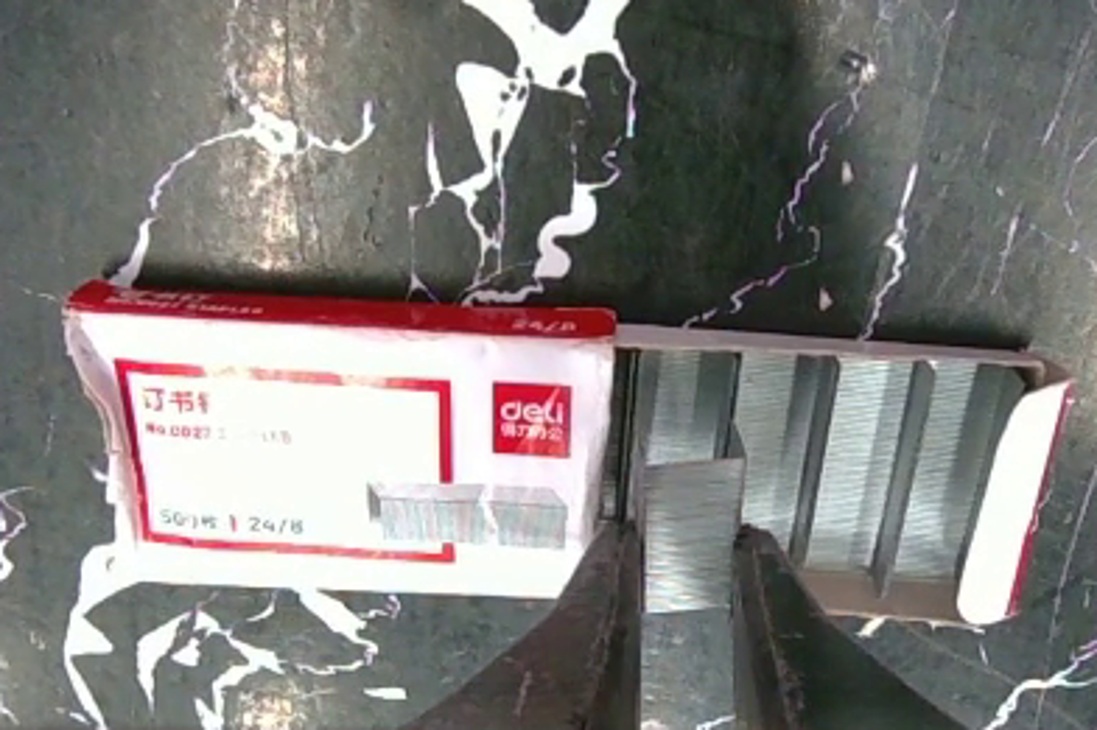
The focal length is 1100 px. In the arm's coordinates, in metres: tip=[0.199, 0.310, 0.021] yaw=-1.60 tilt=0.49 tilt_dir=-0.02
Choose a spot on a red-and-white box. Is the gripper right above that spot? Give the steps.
Red-and-white box: at (326, 443)
Spot straight below the gripper: (694, 562)
Offset right in the picture ≈ -0.048 m
Offset up in the picture ≈ 0.019 m
Picture right, in the arm's axes = (cos(yaw), sin(yaw)) = (cos(-1.60), sin(-1.60)) = (-0.029, -1.000)
Picture up, in the arm's axes = (-sin(yaw), cos(yaw)) = (1.000, -0.029)
Move = offset right × picture right + offset up × picture up = -0.048 × (-0.029, -1.000) + 0.019 × (1.000, -0.029) = (0.020, 0.047) m
New position = tip + move = (0.199, 0.310) + (0.020, 0.047) = (0.219, 0.357) m
Distance to move = √(0.020² + 0.047²) = 0.051 m
Lined up (within 0.02 m)? 0.051 ≥ 0.02, so no
